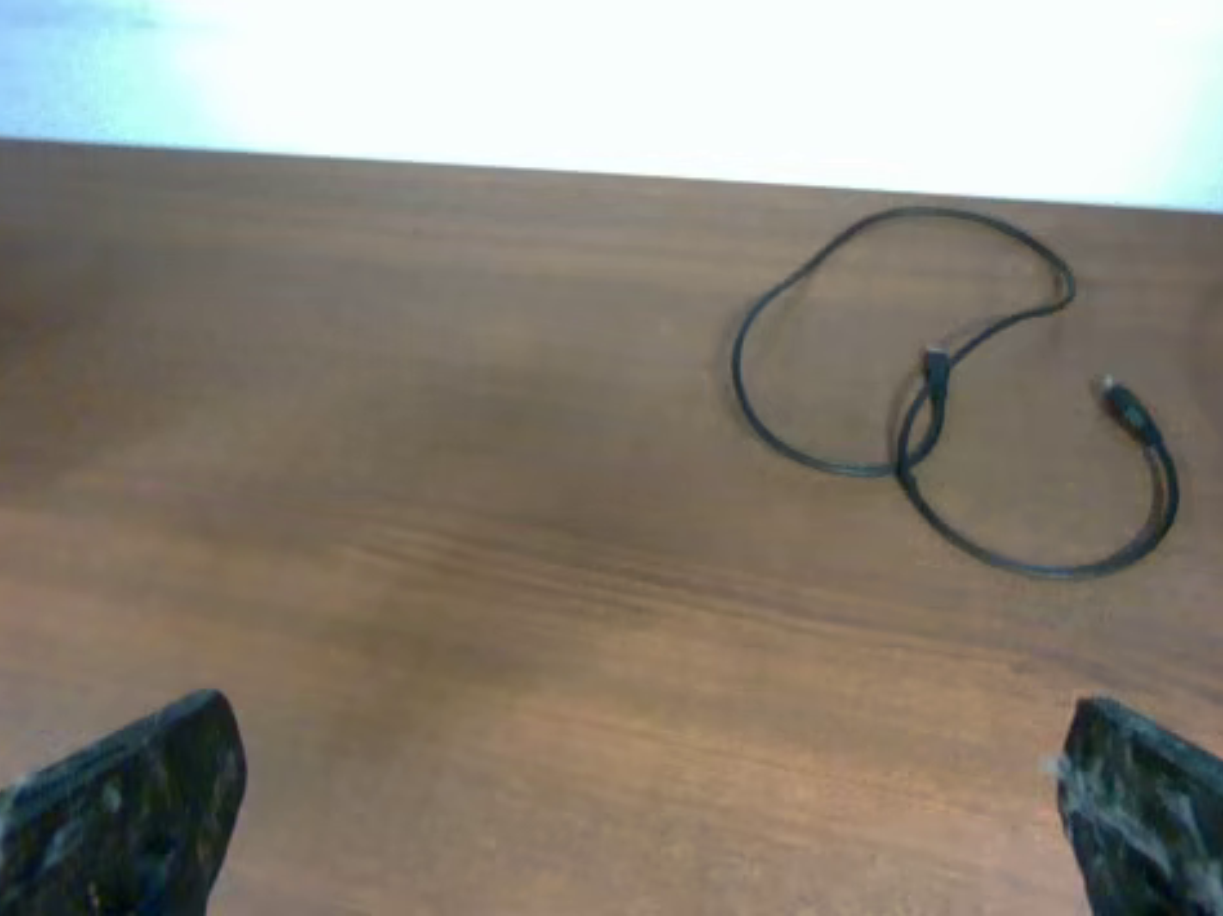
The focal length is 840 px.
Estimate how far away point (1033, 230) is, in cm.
64.6
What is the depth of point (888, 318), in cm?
59.6
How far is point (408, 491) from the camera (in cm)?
52.7
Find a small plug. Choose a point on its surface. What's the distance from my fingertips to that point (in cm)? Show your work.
Where the fingertips would meet: at (652, 756), depth ≈ 9.5 cm
Small plug: at (1121, 403), depth ≈ 51.3 cm
Forward = object depth - fingertip depth = 51.3 - 9.5 = 41.8 cm
Right of the fingertips ≈ 28.8 cm
Down from the fingertips ≈ -6.2 cm
Straight-line distance = √(forward² + right² + down²) = √(41.8² + 28.8² + (-6.2)²) = 51.1 cm
